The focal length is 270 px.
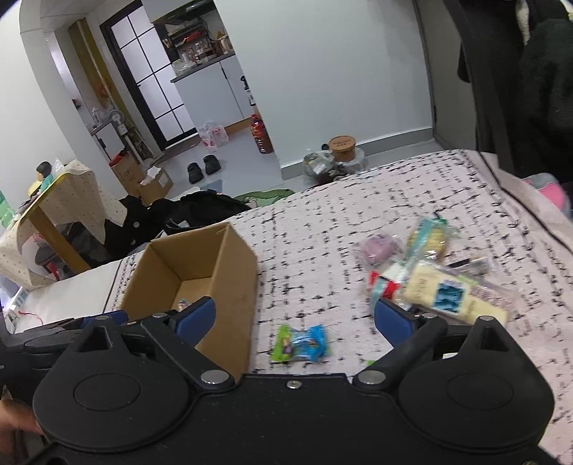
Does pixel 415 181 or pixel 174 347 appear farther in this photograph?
pixel 415 181

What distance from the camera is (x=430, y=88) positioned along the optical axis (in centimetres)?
114.1

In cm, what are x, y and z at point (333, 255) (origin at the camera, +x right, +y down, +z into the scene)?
(5.4, 2.6, 36.4)

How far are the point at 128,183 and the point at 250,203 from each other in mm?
1062

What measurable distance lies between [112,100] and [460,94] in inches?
130.42

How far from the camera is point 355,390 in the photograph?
2.07 inches

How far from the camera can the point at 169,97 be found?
2520 millimetres

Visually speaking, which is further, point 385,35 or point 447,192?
point 385,35

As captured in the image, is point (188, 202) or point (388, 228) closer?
point (388, 228)

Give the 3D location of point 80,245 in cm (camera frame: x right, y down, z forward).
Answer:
(-131.2, 6.0, 126.8)

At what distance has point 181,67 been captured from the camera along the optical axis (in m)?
2.036

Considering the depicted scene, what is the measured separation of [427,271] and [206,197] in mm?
1122

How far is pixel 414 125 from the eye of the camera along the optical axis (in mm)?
1300

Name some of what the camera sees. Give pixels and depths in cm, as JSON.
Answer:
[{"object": "bedspread", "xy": [322, 233], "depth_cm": 39.9}, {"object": "green-and-blue packet", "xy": [301, 343], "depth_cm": 26.4}]

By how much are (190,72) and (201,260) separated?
7.668 ft

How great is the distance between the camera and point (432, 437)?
3.4cm

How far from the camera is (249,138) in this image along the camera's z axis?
2120mm

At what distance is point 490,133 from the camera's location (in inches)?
14.43
